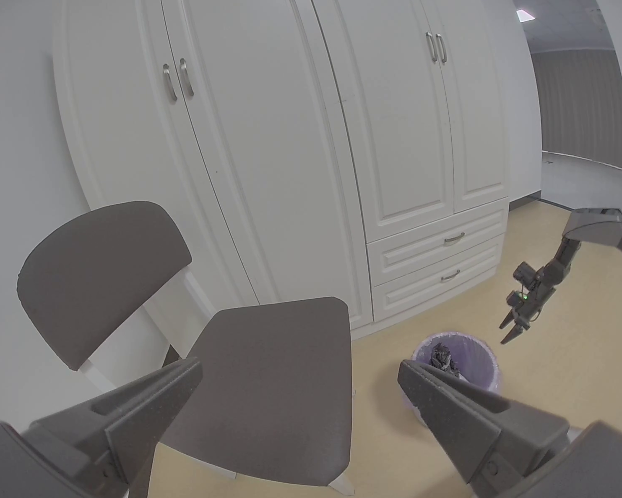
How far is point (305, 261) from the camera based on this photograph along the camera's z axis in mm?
692

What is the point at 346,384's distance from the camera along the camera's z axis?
0.31 meters

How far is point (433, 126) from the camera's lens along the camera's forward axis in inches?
24.28

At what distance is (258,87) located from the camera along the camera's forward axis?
0.47m

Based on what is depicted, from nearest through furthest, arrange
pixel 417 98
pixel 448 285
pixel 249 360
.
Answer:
pixel 249 360 < pixel 417 98 < pixel 448 285

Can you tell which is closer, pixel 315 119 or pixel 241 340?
pixel 241 340

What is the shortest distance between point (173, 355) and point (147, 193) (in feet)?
2.88

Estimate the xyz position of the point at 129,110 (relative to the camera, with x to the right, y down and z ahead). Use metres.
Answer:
(-0.472, -0.373, 0.402)

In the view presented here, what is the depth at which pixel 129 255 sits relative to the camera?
0.35 meters

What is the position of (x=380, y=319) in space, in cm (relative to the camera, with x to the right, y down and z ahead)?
(29.6, 29.8, 87.8)

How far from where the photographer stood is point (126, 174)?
18.18 inches

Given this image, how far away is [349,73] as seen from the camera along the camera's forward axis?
506 mm

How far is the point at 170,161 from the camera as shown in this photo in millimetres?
487

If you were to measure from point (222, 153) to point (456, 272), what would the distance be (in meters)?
1.04

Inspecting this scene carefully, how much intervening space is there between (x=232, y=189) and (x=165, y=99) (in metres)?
0.31

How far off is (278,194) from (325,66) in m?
0.38

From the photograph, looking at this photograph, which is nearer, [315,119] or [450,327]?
[315,119]

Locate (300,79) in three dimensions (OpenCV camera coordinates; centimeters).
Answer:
(-2.2, -44.6, 48.8)

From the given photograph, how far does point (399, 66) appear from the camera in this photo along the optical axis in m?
0.52

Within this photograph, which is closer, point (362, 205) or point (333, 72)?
point (333, 72)

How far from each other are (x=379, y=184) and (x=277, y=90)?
0.40 meters

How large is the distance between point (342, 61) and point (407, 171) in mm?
385

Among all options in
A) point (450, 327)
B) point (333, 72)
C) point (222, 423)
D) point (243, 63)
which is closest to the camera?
point (222, 423)
